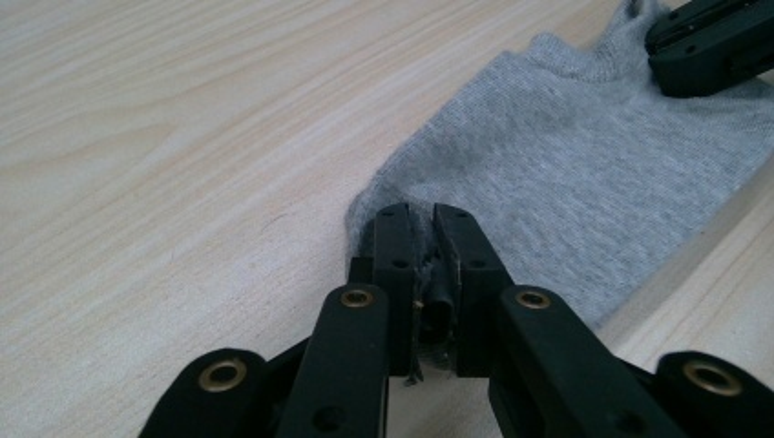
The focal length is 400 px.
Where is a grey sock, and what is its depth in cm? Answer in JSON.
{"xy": [592, 166], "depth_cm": 12.5}
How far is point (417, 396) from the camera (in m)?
0.102
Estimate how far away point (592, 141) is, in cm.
13.3
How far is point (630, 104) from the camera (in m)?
0.148
